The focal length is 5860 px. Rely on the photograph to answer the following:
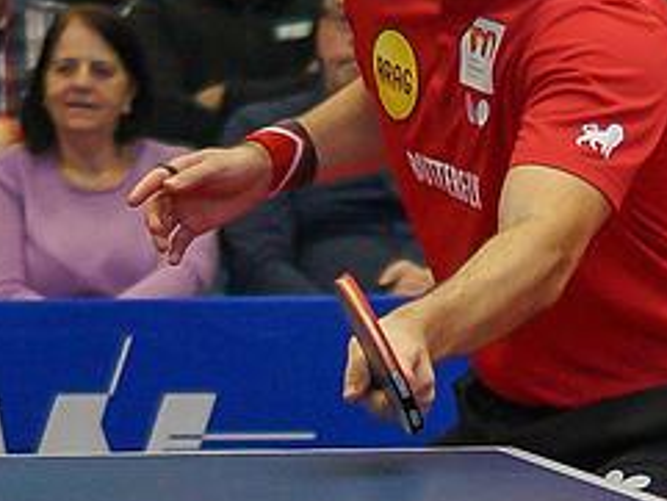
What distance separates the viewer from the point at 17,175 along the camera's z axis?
1428cm

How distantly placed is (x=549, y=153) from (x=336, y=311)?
5410mm

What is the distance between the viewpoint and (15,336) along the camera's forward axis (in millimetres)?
12811

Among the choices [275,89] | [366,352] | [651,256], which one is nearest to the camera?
[366,352]

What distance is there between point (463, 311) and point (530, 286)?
0.61 feet

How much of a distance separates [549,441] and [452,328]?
1.45 metres

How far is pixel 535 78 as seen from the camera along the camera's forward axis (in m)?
7.88

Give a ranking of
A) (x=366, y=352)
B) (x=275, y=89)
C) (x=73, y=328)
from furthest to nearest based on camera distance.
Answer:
(x=275, y=89) → (x=73, y=328) → (x=366, y=352)

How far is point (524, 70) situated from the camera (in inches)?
317

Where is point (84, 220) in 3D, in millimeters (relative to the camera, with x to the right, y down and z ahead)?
(-602, -74, 14154)

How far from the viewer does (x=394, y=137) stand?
8.75 m

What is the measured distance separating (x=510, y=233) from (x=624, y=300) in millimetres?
1029

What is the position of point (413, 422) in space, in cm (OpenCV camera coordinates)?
(9, 19, 644)

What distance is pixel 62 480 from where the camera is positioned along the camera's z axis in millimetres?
7304

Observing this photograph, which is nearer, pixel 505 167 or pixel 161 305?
pixel 505 167

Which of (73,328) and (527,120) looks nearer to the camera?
(527,120)

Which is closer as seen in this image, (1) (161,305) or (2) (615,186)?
(2) (615,186)

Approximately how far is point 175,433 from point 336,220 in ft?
6.89

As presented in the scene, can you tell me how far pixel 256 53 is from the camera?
15843 mm

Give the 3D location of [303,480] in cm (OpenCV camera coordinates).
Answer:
(-4, 28, 717)

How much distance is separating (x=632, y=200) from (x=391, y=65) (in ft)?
2.03

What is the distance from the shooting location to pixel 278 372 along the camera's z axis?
42.2ft

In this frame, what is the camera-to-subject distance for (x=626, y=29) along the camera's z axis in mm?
7940
